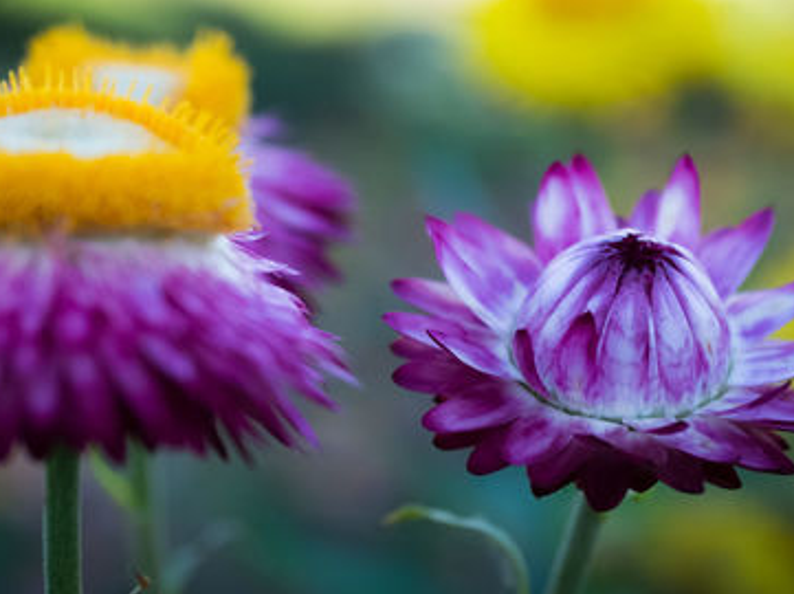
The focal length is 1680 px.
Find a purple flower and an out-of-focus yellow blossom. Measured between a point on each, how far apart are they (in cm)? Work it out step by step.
Purple flower: pixel (614, 342), depth ≈ 12.6 cm
Out-of-focus yellow blossom: pixel (594, 34), depth ≈ 25.3 cm
Offset in the image plane ≈ 4.4 cm
Depth offset = 25.3 - 12.6 = 12.7 cm
Straight-line distance = √(offset in the image plane² + depth offset²) = √(4.4² + 12.7²) = 13.4 cm
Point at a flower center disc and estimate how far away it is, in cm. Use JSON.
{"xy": [64, 161], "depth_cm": 11.7}
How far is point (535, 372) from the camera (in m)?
0.126
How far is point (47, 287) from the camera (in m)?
0.114
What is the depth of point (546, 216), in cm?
14.2
